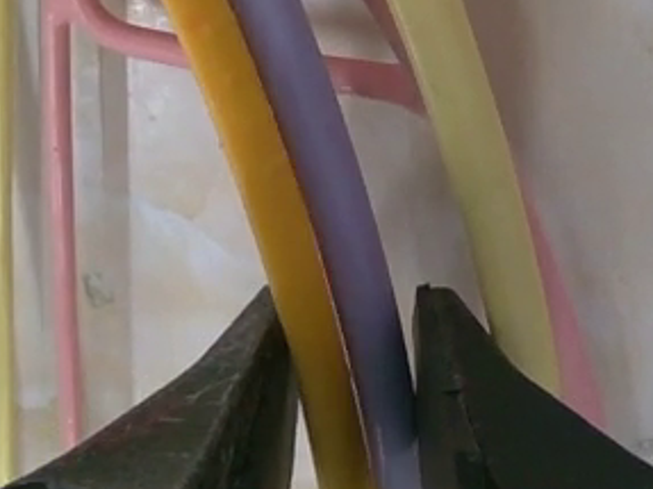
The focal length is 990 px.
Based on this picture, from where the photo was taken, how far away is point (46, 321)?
194 mm

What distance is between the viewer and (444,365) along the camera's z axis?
109mm

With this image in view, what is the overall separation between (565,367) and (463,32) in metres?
0.072

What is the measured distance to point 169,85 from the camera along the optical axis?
16.2 cm

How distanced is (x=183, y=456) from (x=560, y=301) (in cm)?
9.0

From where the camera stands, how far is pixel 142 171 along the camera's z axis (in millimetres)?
172

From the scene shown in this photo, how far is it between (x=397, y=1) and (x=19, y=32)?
0.078m

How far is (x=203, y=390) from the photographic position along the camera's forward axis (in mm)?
102

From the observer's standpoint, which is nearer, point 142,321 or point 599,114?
point 599,114

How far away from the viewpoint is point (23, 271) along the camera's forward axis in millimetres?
190

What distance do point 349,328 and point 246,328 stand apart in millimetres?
13

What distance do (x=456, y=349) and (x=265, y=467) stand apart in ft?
0.104

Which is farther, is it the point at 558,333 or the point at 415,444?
the point at 558,333

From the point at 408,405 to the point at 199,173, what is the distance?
6.0 cm

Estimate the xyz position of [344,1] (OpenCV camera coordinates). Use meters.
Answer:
(0.003, -0.037, 0.148)

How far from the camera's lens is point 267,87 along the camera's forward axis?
11.4 centimetres

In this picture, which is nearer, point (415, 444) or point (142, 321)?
point (415, 444)

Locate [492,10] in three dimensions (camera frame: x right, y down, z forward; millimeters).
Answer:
(25, -34, 141)

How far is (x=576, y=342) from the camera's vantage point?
0.535 feet

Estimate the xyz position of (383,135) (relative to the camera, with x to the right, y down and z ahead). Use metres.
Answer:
(0.009, -0.017, 0.156)

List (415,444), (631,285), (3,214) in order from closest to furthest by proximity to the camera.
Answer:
(415,444) → (631,285) → (3,214)

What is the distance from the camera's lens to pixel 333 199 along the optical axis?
119 millimetres

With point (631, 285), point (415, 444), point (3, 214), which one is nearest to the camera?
point (415, 444)
